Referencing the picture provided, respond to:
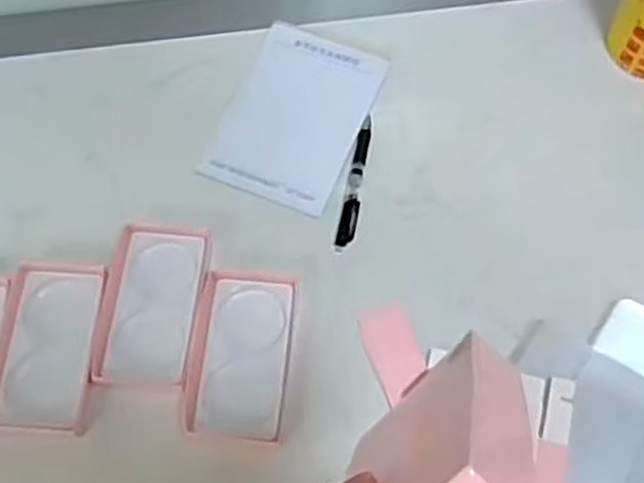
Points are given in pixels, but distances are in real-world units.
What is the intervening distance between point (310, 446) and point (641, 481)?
26.8 centimetres

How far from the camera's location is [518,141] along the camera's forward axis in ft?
2.54

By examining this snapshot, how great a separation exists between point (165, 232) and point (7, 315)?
0.496ft

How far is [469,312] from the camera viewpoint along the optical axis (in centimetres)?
70.8

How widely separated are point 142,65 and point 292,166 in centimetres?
18.8

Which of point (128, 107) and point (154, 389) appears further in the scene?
point (128, 107)

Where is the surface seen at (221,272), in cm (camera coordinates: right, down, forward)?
(-8.8, 2.7, 70.2)

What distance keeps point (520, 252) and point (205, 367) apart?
302mm

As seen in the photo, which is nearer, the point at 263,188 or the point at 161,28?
the point at 263,188

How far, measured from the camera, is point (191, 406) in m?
0.66

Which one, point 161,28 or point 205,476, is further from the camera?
point 161,28

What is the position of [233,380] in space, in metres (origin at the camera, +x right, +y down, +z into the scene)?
(-0.073, 0.116, 0.668)

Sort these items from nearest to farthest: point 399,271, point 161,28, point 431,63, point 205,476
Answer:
point 205,476, point 399,271, point 431,63, point 161,28

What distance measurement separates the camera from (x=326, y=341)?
69.6cm

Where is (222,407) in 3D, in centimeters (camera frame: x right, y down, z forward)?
(-8.2, 13.6, 66.0)

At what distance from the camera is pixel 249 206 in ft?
2.45

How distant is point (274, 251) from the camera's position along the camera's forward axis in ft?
2.40

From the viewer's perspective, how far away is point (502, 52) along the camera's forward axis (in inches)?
32.17

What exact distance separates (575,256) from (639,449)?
0.18 meters

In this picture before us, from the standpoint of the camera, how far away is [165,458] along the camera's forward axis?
646mm

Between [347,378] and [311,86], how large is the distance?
0.984ft

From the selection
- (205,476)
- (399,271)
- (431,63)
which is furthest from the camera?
(431,63)

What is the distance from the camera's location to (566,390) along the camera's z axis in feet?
2.17
